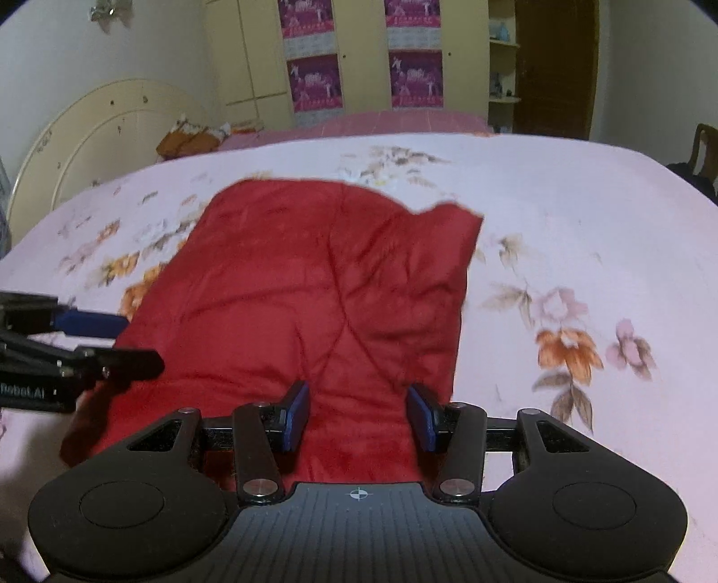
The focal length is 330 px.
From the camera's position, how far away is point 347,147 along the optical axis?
1.912 feet

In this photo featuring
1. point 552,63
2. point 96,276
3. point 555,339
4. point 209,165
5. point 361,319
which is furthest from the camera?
point 552,63

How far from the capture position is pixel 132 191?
0.584 m

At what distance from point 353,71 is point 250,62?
78.3 centimetres

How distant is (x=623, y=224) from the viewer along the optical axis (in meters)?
0.330

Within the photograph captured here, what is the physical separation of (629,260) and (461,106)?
2.299 metres

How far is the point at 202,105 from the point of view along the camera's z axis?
1814 millimetres

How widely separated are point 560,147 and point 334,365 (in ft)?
2.274

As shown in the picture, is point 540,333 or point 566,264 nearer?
point 540,333

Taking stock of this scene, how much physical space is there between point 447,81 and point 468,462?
2546mm

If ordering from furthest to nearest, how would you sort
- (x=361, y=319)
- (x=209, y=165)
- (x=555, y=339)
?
(x=209, y=165) → (x=555, y=339) → (x=361, y=319)

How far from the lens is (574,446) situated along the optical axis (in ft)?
0.220

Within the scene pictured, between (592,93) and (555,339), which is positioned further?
(592,93)

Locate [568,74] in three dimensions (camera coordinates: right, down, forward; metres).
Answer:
(1.785, -2.049, 1.925)

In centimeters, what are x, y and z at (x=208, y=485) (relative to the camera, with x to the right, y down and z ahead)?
(-3.1, 3.5, 5.5)

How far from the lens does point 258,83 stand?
78.67 inches

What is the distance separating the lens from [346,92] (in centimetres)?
204.4

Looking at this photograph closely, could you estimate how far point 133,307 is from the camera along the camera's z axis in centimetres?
29.0

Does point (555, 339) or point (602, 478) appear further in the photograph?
point (555, 339)

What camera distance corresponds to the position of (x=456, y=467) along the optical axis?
65 mm

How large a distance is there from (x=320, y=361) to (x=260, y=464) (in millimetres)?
78

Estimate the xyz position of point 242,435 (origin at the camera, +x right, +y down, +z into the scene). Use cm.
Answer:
(-3.1, 3.2, 7.8)

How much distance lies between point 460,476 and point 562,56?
328.6cm
